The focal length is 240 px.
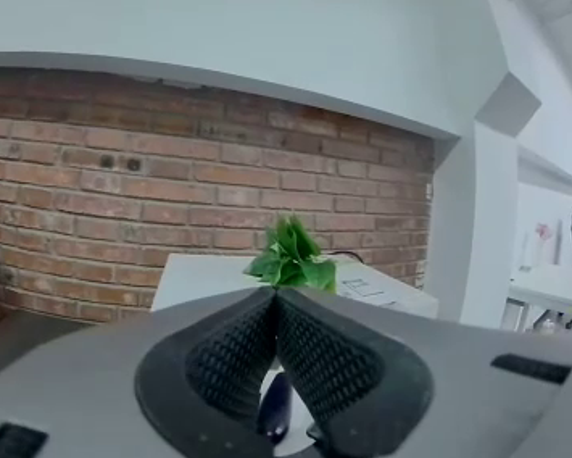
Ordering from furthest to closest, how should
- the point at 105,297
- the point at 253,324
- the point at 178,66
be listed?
the point at 105,297 → the point at 178,66 → the point at 253,324

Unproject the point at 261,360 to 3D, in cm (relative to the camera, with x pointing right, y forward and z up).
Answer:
(-1.0, 10.6, -5.9)

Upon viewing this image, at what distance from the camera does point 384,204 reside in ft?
2.685

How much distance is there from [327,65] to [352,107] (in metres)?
0.136

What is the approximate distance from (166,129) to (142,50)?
0.671 feet

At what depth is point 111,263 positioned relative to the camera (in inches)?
21.53

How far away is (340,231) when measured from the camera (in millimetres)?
767

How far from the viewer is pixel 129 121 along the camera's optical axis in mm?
500

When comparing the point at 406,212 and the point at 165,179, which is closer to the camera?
the point at 165,179

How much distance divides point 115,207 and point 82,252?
0.488 ft

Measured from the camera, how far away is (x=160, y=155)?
54.6 cm

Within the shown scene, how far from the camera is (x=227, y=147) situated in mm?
602

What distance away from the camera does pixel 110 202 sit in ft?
1.712

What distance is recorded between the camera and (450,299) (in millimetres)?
837

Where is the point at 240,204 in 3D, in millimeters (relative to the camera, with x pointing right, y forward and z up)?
(-121, 641, 65)

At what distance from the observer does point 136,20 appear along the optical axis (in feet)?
1.149

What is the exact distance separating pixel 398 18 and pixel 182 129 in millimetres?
807

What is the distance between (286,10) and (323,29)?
4.50 inches

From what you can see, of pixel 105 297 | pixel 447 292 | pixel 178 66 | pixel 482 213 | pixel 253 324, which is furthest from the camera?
pixel 447 292

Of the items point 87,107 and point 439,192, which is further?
point 439,192

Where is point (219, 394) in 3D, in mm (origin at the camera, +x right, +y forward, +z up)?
(-22, 79, -58)

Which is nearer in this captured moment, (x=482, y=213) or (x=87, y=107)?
(x=87, y=107)

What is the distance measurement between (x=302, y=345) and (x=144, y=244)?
0.593 m
